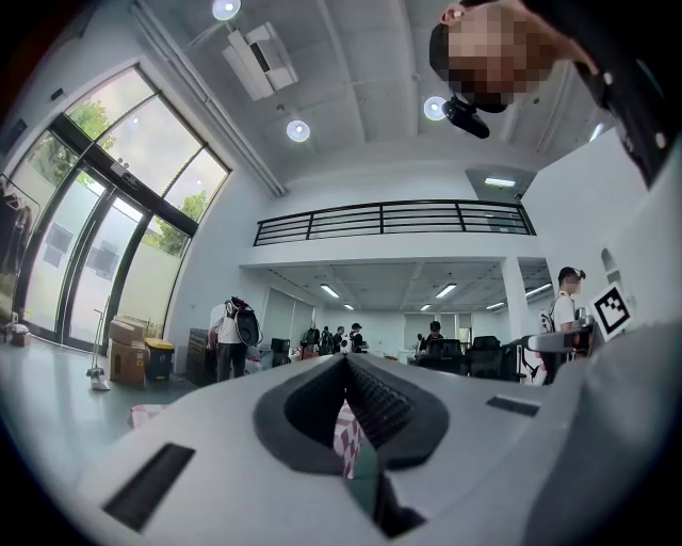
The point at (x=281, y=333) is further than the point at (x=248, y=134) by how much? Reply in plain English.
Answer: 1.97 metres behind.
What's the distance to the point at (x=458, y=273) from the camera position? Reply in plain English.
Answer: It's about 3.23 metres away.
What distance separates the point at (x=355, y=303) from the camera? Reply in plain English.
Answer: Depth: 6.50 metres.
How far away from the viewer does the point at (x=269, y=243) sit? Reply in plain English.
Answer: 3.62 metres from the camera.
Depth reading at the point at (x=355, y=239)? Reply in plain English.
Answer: Somewhere near 2.74 metres.
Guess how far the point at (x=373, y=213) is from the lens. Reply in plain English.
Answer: About 3.03 metres.
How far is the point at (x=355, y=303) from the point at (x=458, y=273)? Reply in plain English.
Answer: Approximately 4.09 metres.
